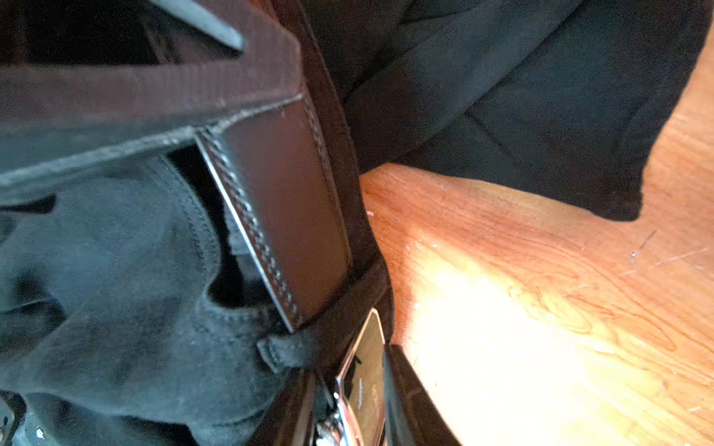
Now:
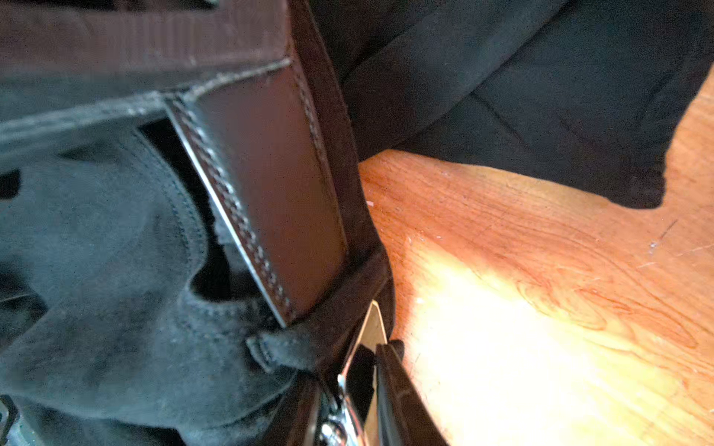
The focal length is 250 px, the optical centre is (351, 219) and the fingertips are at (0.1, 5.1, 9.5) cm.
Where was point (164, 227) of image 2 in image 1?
[180, 238]
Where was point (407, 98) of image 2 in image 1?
[405, 117]
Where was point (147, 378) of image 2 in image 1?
[168, 378]
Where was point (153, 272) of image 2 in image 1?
[170, 280]
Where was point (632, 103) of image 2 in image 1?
[612, 124]
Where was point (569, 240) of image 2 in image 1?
[556, 249]
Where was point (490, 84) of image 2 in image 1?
[483, 104]
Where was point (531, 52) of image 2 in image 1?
[521, 74]
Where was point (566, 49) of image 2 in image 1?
[554, 71]
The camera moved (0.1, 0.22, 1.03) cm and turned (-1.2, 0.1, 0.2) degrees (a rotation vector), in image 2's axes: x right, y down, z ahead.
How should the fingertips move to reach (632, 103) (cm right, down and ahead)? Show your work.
In image 1: (612, 124)
Lens distortion: small
With the camera's turn undone = (612, 124) rotated by (1.2, -0.1, -0.2) degrees = (613, 117)
Disparity in x = 613 − 632 = -19 px
Pixels from centre = 613 − 351 = 262 px
Depth = (focal length × move right − pixels from centre × move ahead) ÷ disparity = (250 × 0.1 − 262 × 1.03) ÷ (-19) = (25 − 269.86) ÷ (-19) = -244.86 ÷ (-19) = 12.9 cm
Right of the camera ≈ 14.6 cm
Down from the camera ≈ -5.6 cm
Offset = (right, down, depth) − fingertips = (14.6, -5.6, 12.9) − (0.1, 5.1, 9.5) = (14.5, -10.7, 3.4) cm
Between the fingers? no
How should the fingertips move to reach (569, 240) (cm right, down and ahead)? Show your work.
In image 1: (556, 249)
Lens distortion: small
With the camera's turn undone = (556, 249) rotated by (1.2, -0.1, -0.2) degrees = (555, 243)
Disparity in x = 555 − 569 = -14 px
Pixels from centre = 555 − 351 = 204 px
Depth = (focal length × move right − pixels from centre × move ahead) ÷ disparity = (250 × 0.1 − 204 × 1.03) ÷ (-14) = (25 − 210.12) ÷ (-14) = -185.12 ÷ (-14) = 13.2 cm
Right of the camera = (x − centre x) × depth ÷ focal length = (569 − 351) × 13.2 ÷ 250 = 11.5 cm
Down from the camera = (y − centre y) × depth ÷ focal length = (240 − 219) × 13.2 ÷ 250 = 1.1 cm
Offset = (right, down, depth) − fingertips = (11.5, 1.1, 13.2) − (0.1, 5.1, 9.5) = (11.4, -4.0, 3.7) cm
Between the fingers? no
